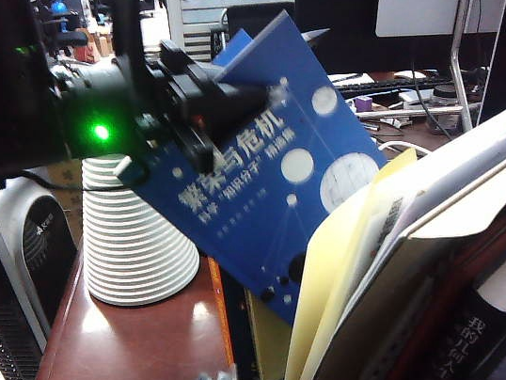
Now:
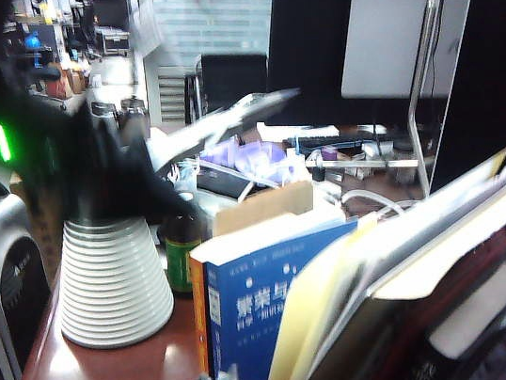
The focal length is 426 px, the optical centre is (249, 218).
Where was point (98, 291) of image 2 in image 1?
[121, 248]
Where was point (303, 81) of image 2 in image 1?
[332, 22]
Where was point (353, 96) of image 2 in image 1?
[388, 35]
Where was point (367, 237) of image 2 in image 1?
[404, 171]
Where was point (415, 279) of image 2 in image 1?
[465, 214]
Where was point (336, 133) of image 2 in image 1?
[371, 80]
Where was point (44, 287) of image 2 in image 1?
[70, 247]
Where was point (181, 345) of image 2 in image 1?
[208, 302]
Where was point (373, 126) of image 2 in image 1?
[412, 72]
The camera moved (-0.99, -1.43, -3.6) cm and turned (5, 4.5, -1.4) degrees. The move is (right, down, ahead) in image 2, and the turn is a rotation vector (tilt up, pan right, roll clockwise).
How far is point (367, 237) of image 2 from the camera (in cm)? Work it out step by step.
Same point in image 1: (404, 171)
Lens distortion: small
Corrected for the turn = (404, 171) rotated by (-5, -4.5, 1.4) degrees = (367, 212)
Shift in y = 212 - 237 = -25 px
Pixels from centre = 212 - 218 = -6 px
Depth = (focal length × move down - pixels from centre × move ahead) / shift = (426 × (-1.43) - (-6) × (-3.6)) / (-25) = (-609.18 - 21.6) / (-25) = -630.78 / (-25) = 25.2 cm
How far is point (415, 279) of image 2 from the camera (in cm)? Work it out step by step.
Same point in image 1: (465, 214)
Lens distortion: small
Corrected for the turn = (465, 214) rotated by (-5, -4.5, 1.4) degrees = (425, 255)
Shift in y = 255 - 279 = -24 px
Pixels from centre = 255 - 218 = 37 px
Depth = (focal length × move down - pixels from centre × move ahead) / shift = (426 × (-1.43) - 37 × (-3.6)) / (-24) = (-609.18 - (-133.2)) / (-24) = -475.98 / (-24) = 19.8 cm
